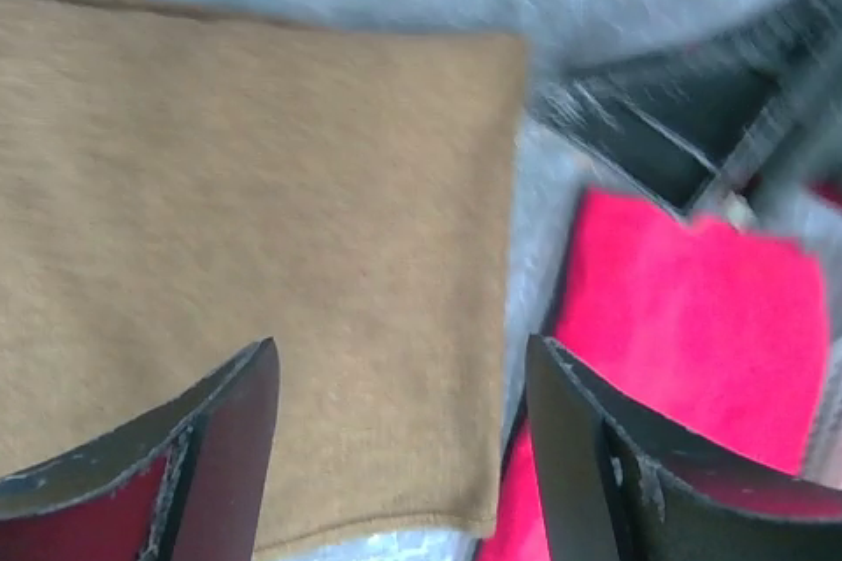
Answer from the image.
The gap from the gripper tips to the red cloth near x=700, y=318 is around 11.0 inches.
